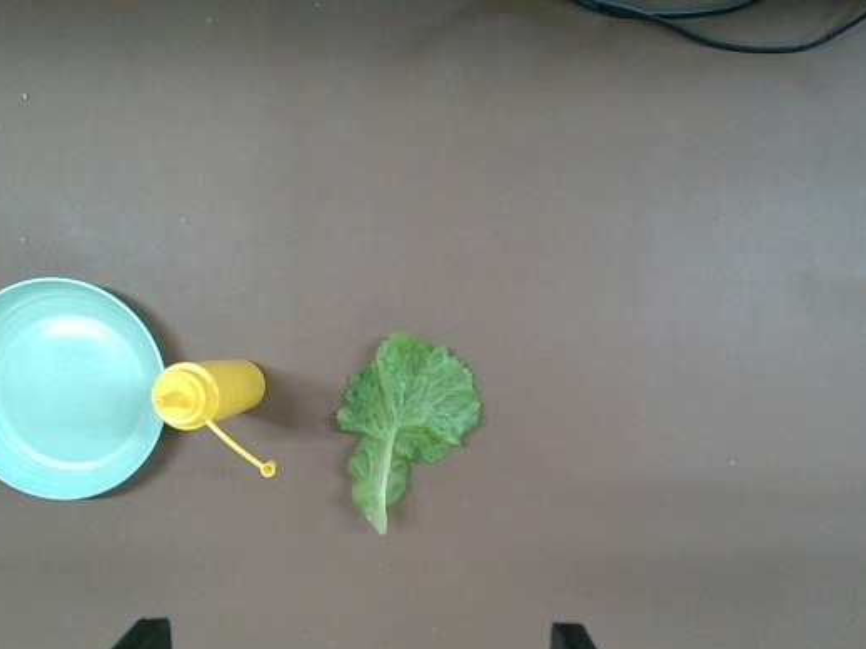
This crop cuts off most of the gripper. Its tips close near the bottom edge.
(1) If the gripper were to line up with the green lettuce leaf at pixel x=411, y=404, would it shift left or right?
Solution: The green lettuce leaf at pixel x=411, y=404? right.
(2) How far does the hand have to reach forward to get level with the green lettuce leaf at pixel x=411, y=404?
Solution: 41.2 centimeters.
